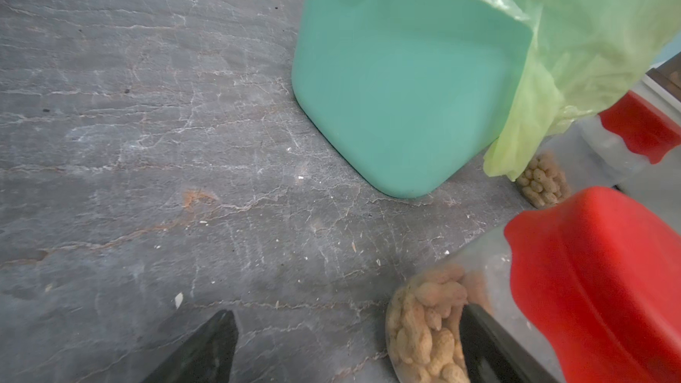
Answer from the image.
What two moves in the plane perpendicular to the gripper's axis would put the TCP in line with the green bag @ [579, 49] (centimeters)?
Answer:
9.9cm to the right, 8.5cm up
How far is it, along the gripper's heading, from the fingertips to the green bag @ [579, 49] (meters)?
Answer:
0.058m
